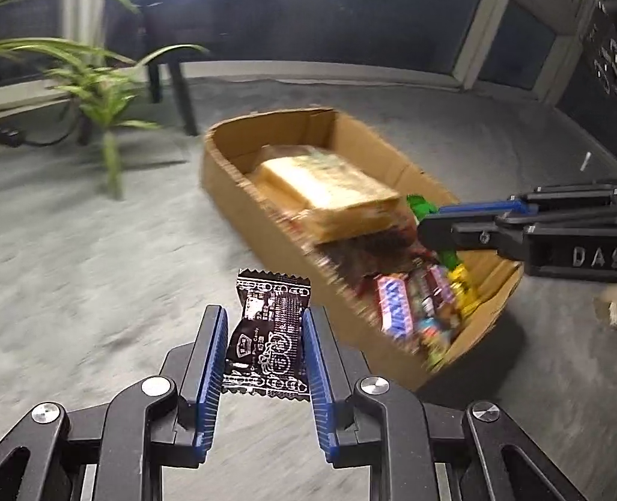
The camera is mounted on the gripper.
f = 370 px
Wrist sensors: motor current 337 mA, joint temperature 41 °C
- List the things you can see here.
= I can see a dark snack packet, gripper jaws, a cardboard box with packaged snacks, a green plant and part of another black device.
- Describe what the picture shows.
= A black gripper with blue pads holds a small dark packet in front of an open cardboard box of snacks on a grey surface, with a green plant behind.
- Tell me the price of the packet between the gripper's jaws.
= I can't tell its price from the photo.
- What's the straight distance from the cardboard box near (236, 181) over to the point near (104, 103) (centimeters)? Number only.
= 14.6
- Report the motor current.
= The motor current is 337 mA.
